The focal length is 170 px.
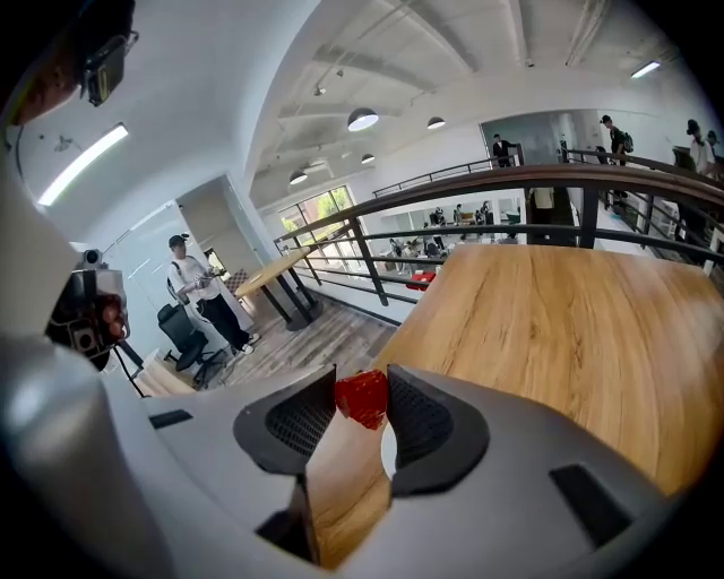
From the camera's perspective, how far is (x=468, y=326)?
331 mm

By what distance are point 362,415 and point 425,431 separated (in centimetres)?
4.5

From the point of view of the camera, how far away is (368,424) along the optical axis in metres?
0.095

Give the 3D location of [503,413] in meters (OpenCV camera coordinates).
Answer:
(0.051, 0.043, 0.045)

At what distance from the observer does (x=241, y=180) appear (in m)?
1.911

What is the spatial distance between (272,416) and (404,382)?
61mm

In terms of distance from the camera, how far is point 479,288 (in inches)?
15.66

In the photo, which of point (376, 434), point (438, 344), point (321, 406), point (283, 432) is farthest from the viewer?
point (438, 344)

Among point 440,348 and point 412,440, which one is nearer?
point 412,440

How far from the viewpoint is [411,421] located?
0.073 metres

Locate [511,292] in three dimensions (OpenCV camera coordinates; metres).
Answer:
(0.351, -0.006, 0.338)

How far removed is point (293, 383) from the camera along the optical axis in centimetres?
7.0

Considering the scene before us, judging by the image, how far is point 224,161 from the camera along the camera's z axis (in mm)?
1604

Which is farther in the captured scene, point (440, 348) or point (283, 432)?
point (440, 348)

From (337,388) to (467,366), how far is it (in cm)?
27.2

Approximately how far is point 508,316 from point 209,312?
8.807 ft

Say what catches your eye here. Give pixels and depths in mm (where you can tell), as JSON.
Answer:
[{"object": "plate", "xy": [389, 448]}, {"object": "railing", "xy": [542, 181]}, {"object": "red strawberry", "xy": [362, 397], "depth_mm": 96}]

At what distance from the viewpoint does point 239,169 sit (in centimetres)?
177.1
